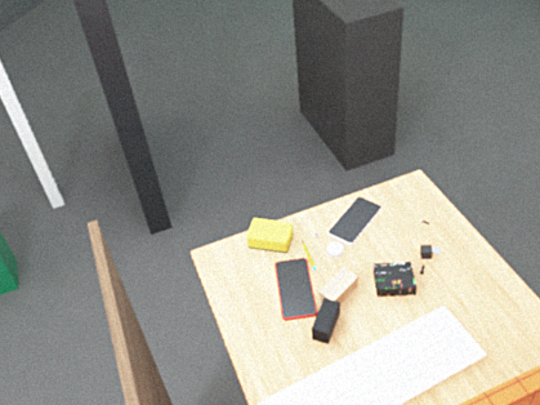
Input: The phone at (355, 221) nearer to the lens than the keyboard at (367, 386)?
Output: no
Input: Which lies at the greater depth: the point at (326, 7) or the block at (339, 286)? Tell me briefly.
Output: Looks like the point at (326, 7).
Input: What distance separates the box at (325, 320) from the camera (m)? Tell me briefly.
Output: Somewhere near 1.20m.
Input: Can you estimate how far the keyboard at (367, 386) is from the point at (357, 279) (m)? Tell me briefly.
Output: 0.24m
Input: what is distance between the phone at (355, 221) and the box at (325, 320)
Give it in m. Tell me briefly.
Output: Around 0.31m.
Input: Find the distance between the point at (338, 394) and the point at (369, 328). Give it in m. Tell me briefly.
Output: I'd say 0.17m.
Input: depth of the point at (338, 394)
Give it in m. Tell me briefly.
Output: Somewhere near 1.12m.
Input: distance from camera to the point at (322, 332) (m)? Tell me briefly.
Output: Approximately 1.19m.
